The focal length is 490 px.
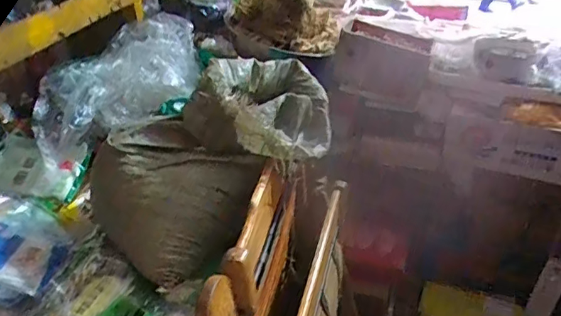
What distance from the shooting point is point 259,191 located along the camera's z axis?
76.6 centimetres

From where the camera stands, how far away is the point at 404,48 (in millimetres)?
1197

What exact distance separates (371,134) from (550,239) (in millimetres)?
493

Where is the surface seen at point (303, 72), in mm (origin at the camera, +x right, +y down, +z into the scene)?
(48, -182, 1046)

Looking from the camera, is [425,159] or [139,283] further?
[425,159]

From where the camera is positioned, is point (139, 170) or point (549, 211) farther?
point (549, 211)

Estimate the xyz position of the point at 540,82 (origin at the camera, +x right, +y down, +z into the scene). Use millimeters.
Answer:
(553, -160, 1035)

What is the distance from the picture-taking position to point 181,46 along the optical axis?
49.35 inches

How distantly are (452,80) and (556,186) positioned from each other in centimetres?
32.3

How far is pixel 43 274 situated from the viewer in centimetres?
81.2

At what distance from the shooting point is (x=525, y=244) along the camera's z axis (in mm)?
1198

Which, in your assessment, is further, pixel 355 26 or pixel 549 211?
pixel 355 26

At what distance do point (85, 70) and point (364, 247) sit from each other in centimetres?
88.0

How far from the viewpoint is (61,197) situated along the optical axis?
1.06m

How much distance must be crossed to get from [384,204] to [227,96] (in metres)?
0.68

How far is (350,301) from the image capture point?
135.8cm

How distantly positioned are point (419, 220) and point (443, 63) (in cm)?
42.0

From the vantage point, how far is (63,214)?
100.0 centimetres

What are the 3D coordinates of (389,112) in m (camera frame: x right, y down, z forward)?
(0.275, -0.113, 1.238)

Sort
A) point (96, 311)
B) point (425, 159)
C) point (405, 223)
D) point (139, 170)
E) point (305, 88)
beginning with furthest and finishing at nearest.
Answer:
point (405, 223) → point (425, 159) → point (305, 88) → point (139, 170) → point (96, 311)

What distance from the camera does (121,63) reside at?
113.5cm

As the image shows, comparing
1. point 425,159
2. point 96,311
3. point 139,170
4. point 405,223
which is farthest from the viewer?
point 405,223

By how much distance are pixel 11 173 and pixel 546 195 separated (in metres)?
1.20
